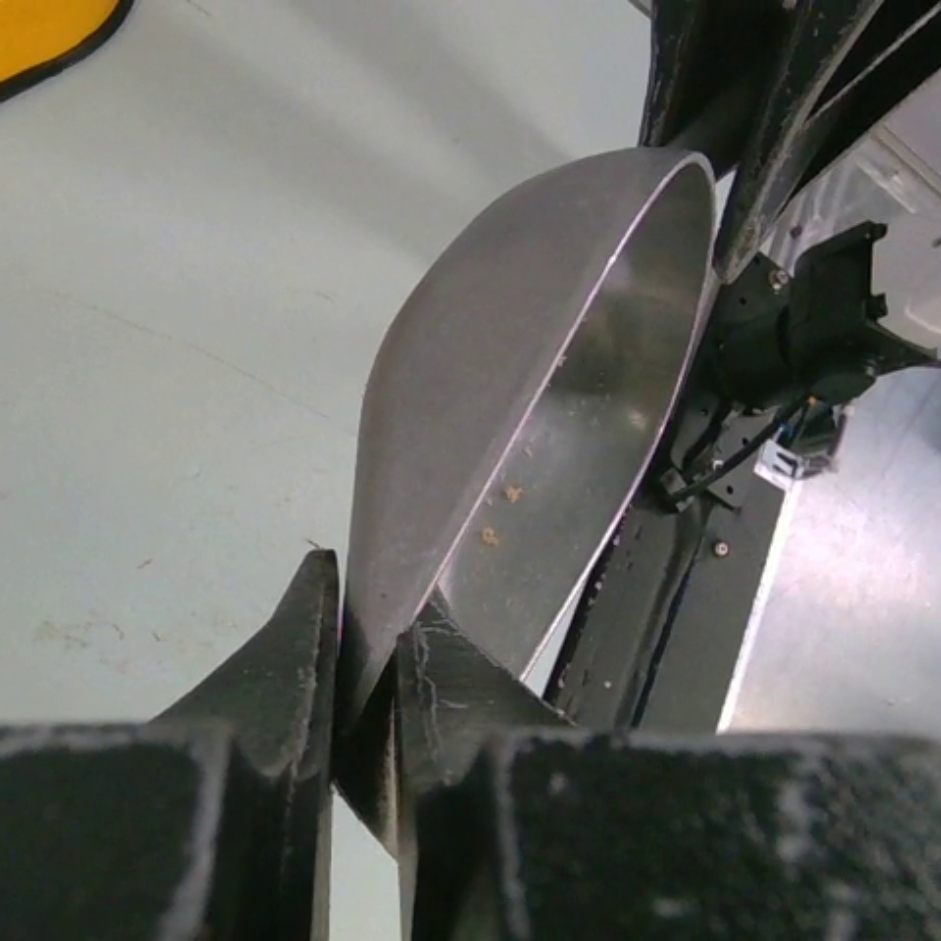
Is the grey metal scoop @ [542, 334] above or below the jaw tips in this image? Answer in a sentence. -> In the image, the grey metal scoop @ [542, 334] is above the jaw tips.
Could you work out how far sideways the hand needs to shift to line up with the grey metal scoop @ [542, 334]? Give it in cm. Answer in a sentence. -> The off-center distance of the grey metal scoop @ [542, 334] from the gripper centerline is 2.6 cm right.
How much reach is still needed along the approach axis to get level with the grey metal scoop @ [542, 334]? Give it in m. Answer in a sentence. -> The along-axis distance from the fingertips to the grey metal scoop @ [542, 334] works out to 0.015 m.
